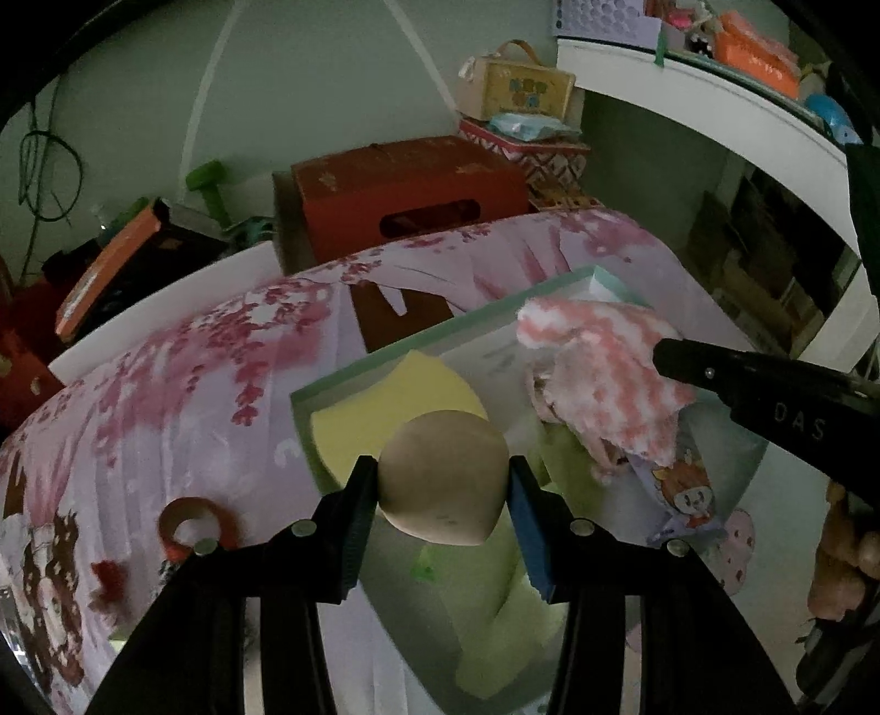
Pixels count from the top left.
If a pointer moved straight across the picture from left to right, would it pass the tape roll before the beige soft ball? Yes
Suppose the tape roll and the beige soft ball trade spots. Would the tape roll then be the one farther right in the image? Yes
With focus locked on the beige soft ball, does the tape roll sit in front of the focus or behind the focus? Behind the focus
